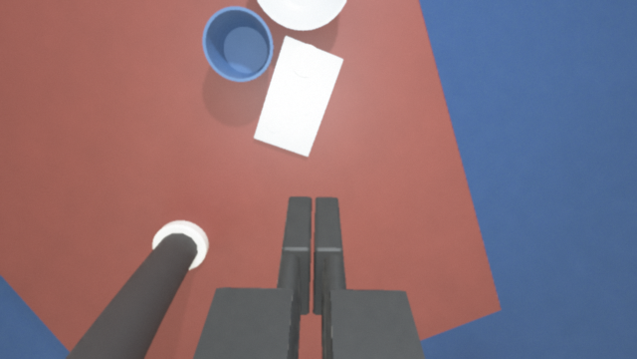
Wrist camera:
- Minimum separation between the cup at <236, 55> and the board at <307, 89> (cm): 1.2cm
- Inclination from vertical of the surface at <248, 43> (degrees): 90 degrees
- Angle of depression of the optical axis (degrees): 72 degrees
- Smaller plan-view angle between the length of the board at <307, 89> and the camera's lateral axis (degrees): 70 degrees
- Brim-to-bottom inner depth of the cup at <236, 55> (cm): 6.2cm
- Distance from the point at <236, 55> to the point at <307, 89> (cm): 11.7cm
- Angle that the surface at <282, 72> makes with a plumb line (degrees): 90 degrees
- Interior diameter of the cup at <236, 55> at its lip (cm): 8.3cm
